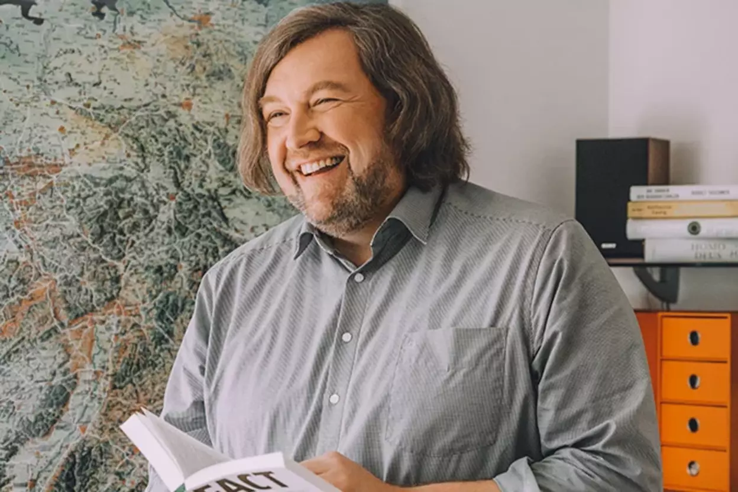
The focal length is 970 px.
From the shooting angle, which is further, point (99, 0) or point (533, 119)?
point (533, 119)

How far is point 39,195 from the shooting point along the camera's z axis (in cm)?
233

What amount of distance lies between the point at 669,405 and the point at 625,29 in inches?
45.4

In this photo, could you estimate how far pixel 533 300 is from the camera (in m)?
1.44

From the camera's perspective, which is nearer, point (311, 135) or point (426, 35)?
point (311, 135)

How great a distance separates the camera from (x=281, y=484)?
1179 millimetres

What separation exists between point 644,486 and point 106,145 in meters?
1.56

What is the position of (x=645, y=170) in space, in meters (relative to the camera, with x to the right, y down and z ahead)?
(0.73, -0.20, 2.57)

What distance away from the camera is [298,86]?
1652 mm

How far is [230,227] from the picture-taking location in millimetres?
2525

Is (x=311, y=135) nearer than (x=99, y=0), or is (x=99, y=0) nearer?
(x=311, y=135)

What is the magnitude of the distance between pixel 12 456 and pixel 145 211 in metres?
0.66

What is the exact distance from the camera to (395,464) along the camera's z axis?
56.7 inches

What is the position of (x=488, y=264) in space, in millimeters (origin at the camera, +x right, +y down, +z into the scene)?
(186, 28, 1519)

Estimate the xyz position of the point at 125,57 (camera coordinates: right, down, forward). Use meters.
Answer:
(-0.60, -0.47, 2.41)

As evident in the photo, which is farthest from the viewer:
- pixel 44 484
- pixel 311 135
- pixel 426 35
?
pixel 426 35

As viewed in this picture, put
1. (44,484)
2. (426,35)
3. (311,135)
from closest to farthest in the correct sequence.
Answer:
(311,135)
(44,484)
(426,35)

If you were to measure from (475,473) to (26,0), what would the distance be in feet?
5.28

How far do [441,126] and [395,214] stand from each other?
0.25 m

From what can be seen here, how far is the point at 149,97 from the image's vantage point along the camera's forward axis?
243 centimetres

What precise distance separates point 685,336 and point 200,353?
1.24 metres

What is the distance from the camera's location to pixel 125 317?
2398mm

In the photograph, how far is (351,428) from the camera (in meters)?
1.48
